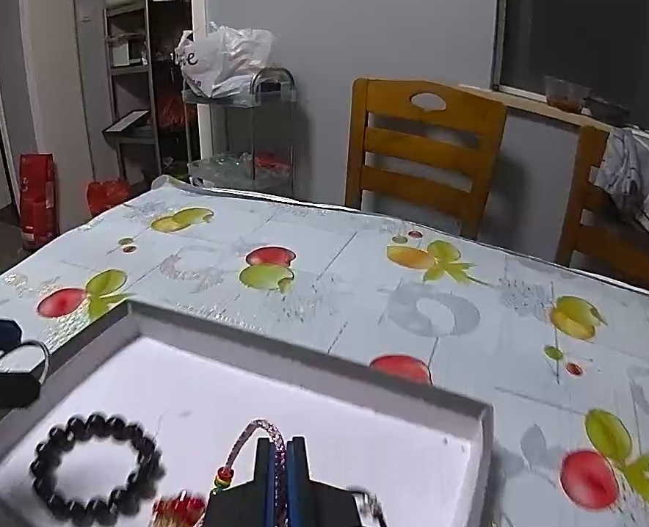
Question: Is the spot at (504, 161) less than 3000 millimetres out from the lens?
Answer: Yes.

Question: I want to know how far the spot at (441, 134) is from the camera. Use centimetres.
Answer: It's about 117.5 centimetres away.

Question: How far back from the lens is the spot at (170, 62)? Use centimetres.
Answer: 230.7 centimetres or so.

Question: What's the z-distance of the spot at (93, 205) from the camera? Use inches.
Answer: Depth: 91.8 inches.

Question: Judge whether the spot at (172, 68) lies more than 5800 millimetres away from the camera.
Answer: No.

